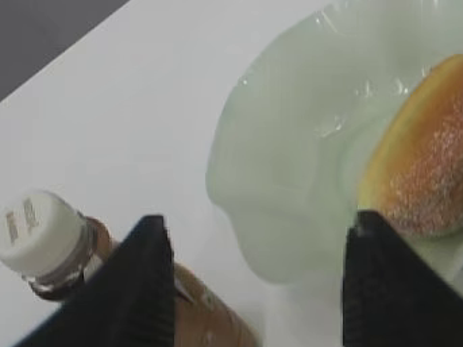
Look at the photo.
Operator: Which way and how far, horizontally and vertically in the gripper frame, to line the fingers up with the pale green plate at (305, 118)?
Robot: Right by 3.8 cm; down by 12.3 cm
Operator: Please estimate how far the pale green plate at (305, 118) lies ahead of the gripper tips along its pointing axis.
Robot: 29.0 cm
